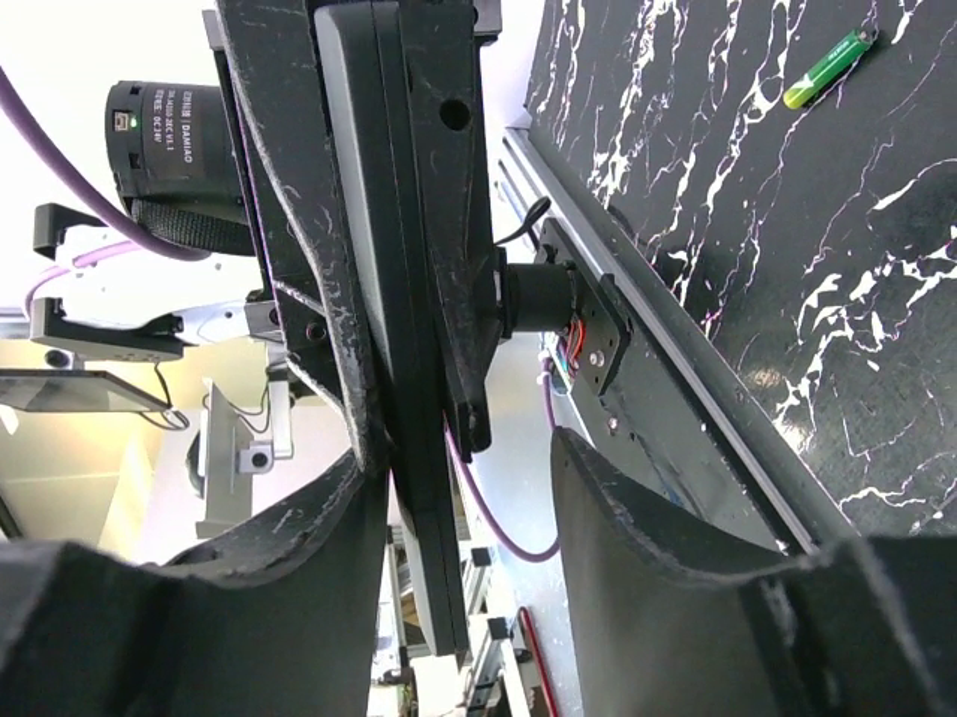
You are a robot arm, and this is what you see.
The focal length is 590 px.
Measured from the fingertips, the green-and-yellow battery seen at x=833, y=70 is 0.250 metres away.
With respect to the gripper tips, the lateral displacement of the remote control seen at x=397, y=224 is 0.012 metres left.
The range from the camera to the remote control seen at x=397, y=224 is 0.095 metres.
